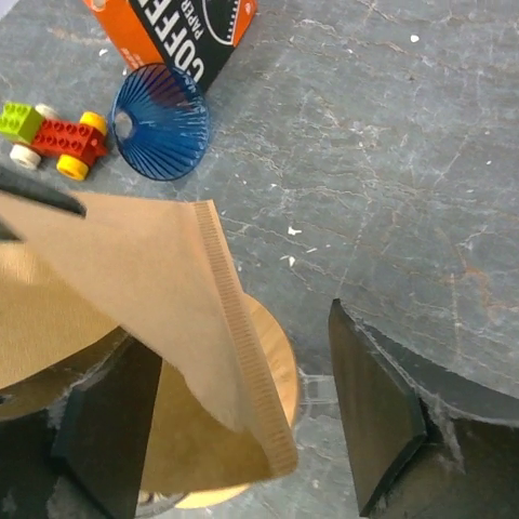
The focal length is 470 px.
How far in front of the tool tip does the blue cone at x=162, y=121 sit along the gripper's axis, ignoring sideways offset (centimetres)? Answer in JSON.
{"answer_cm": 29.2}

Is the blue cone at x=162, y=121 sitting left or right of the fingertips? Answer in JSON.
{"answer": "left"}

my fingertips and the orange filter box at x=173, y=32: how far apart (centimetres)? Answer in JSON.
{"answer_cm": 31.1}

